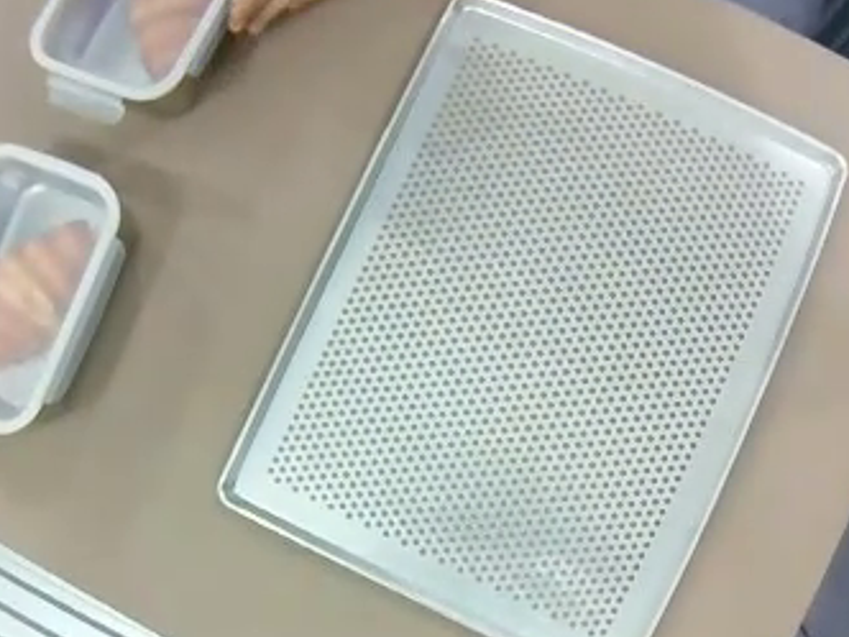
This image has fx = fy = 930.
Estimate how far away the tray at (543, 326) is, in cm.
63.4
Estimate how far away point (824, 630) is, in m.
1.384
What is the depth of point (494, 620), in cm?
60.9
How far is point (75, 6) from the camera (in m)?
0.628
